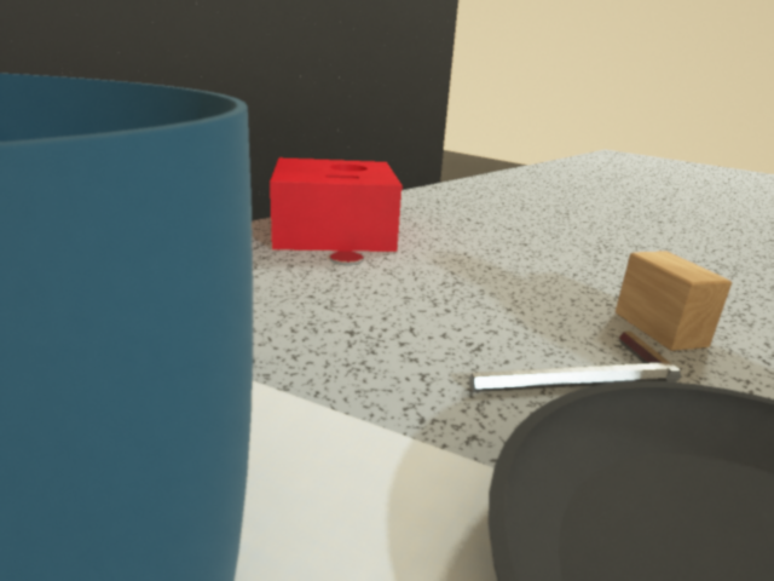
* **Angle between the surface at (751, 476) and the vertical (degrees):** 90
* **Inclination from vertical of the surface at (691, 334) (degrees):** 0
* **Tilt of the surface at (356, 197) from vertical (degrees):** 0
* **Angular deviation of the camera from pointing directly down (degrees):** 67
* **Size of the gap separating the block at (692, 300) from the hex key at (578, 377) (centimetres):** 1.3
